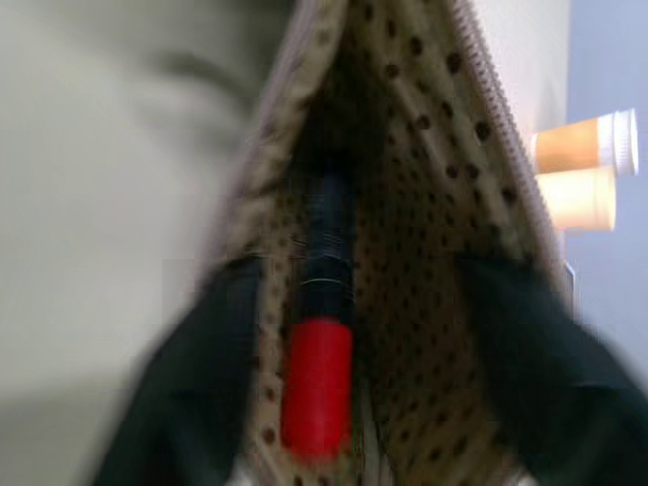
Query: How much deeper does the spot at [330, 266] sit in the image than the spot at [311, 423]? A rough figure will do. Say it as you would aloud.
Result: Three centimetres.
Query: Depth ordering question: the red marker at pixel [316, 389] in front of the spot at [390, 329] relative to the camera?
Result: Yes.
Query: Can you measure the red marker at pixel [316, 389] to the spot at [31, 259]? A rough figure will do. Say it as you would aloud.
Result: Seven centimetres.
